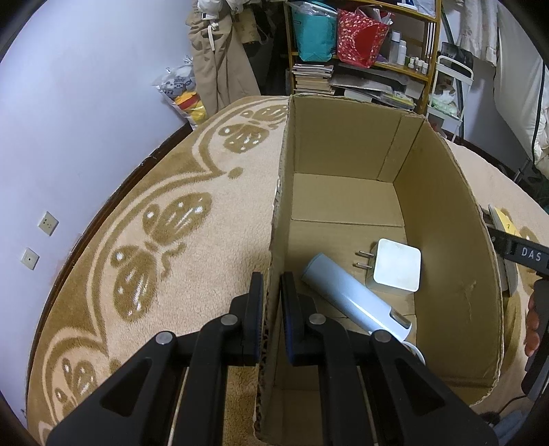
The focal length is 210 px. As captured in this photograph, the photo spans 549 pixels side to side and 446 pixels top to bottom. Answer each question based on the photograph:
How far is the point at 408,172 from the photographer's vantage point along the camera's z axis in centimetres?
20.1

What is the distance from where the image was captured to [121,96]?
2.181 ft

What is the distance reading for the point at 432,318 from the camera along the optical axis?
5.22 inches

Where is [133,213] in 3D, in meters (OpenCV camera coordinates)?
(-0.213, -0.016, 0.277)

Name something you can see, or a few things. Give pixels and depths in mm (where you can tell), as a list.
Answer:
- white plug charger (396,265): 167 mm
- patterned beige rug (164,219): 264 mm
- pale blue cylinder (349,297): 152 mm
- cardboard box (280,219)

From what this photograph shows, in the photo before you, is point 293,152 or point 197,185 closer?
point 293,152

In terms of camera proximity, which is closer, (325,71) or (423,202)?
(423,202)

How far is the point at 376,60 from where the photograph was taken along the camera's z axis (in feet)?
2.12

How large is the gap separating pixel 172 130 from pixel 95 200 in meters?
0.57

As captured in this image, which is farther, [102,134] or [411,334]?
[102,134]

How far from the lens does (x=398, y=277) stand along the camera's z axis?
0.16 m

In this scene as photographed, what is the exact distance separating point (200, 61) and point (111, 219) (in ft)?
2.91

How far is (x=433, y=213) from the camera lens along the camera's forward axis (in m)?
0.15

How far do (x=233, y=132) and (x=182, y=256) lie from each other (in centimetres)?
25.4

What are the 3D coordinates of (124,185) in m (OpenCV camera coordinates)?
(-0.752, -0.197, 0.885)

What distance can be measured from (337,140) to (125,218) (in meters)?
0.32

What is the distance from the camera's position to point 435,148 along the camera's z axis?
0.470ft

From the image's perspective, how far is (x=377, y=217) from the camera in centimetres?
21.7
